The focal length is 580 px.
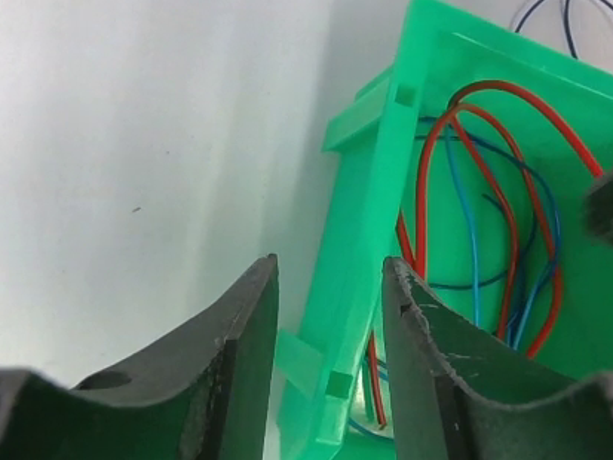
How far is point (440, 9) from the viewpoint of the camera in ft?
0.603

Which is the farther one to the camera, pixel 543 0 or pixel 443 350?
pixel 543 0

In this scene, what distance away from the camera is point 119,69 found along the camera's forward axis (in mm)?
232

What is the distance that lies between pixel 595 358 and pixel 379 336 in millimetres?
86

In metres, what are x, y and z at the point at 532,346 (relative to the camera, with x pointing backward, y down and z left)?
(-0.242, 0.049, -0.095)

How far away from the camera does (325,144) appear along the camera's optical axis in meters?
0.247

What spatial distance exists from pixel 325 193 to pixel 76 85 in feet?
0.357

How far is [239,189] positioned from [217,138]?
0.075 feet

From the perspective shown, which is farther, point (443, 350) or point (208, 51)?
point (208, 51)

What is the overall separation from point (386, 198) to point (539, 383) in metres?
0.108

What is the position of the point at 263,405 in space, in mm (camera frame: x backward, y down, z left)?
(-129, 38, 9)

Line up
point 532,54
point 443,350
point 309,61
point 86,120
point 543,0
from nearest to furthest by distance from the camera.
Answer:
point 443,350 < point 532,54 < point 86,120 < point 309,61 < point 543,0

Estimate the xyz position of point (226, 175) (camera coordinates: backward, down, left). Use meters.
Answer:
(-0.241, -0.023, 0.033)

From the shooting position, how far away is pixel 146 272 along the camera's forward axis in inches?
9.08

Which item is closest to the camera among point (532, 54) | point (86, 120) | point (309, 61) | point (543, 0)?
point (532, 54)

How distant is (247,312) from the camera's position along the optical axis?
4.32 inches

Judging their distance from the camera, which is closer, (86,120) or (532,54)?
(532,54)

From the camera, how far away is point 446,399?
7.2cm

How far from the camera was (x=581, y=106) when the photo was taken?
0.677 feet

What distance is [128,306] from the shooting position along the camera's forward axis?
0.228m

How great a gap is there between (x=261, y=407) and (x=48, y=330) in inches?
5.03

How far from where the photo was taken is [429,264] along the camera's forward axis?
0.260 m

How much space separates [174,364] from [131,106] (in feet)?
0.559
